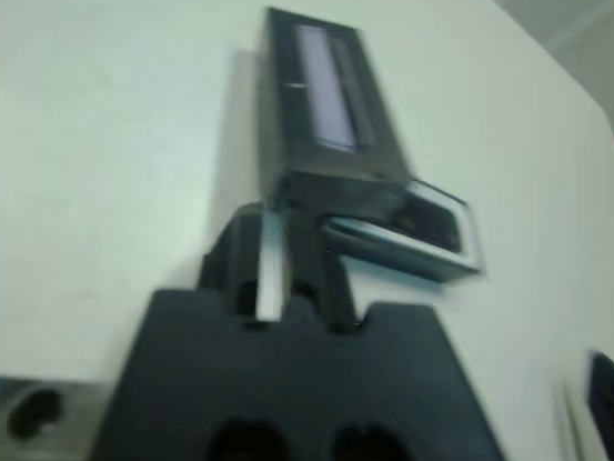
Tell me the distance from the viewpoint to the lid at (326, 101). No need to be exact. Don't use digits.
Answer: fourteen centimetres
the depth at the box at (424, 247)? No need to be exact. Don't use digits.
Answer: seventeen centimetres
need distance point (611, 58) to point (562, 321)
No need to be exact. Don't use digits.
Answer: two hundred ninety-six centimetres
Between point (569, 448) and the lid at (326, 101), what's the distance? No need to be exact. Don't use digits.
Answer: twenty-seven centimetres
